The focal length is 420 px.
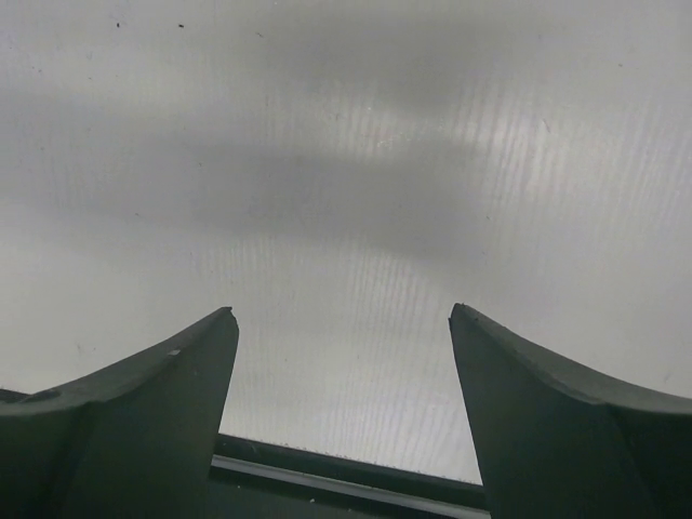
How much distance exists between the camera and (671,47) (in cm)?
16.2

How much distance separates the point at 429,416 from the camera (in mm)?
233

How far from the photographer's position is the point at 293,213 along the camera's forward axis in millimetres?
208

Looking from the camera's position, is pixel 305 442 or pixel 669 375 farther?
pixel 305 442

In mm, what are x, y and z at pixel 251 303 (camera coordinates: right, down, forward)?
(-52, 21, 228)

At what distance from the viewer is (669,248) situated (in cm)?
18.5

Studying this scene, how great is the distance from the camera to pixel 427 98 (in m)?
0.182

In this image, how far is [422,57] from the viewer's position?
177 millimetres

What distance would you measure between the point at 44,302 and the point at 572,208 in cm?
29.2

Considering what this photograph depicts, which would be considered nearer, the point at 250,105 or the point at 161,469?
the point at 161,469

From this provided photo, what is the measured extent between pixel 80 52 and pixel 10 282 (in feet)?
0.472

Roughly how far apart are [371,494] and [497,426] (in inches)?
7.72

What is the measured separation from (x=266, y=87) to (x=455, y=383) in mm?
175

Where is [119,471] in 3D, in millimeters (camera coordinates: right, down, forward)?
(-38, 35, 70)

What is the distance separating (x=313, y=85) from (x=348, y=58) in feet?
0.063

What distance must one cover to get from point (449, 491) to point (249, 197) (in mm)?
207

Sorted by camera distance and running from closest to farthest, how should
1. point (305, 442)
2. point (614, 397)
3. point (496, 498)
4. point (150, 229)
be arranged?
point (614, 397) < point (496, 498) < point (150, 229) < point (305, 442)

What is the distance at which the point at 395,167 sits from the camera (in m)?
0.193

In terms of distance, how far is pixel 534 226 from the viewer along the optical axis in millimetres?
191

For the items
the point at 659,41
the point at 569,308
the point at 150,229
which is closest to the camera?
the point at 659,41

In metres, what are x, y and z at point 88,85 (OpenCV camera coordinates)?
(-0.126, -0.087, 0.203)

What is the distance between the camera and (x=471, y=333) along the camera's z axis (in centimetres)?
12.1

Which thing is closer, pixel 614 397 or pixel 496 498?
pixel 614 397
